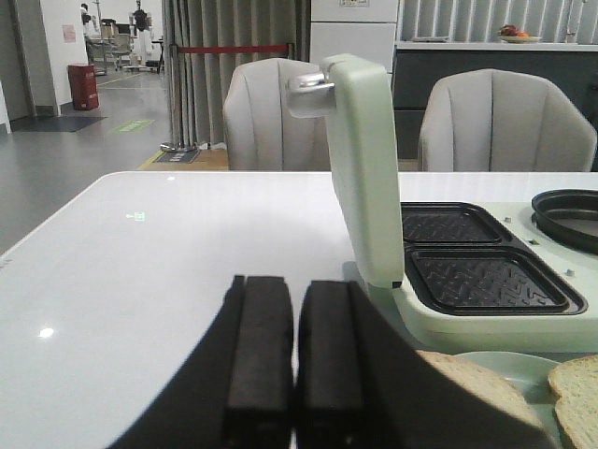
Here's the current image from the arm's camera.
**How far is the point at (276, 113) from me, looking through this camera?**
About 5.6 feet

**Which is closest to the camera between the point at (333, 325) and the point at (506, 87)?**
The point at (333, 325)

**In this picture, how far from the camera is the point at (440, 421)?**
About 0.2 feet

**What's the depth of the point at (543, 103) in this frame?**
About 4.3 feet

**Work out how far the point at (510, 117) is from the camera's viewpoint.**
About 4.4 feet

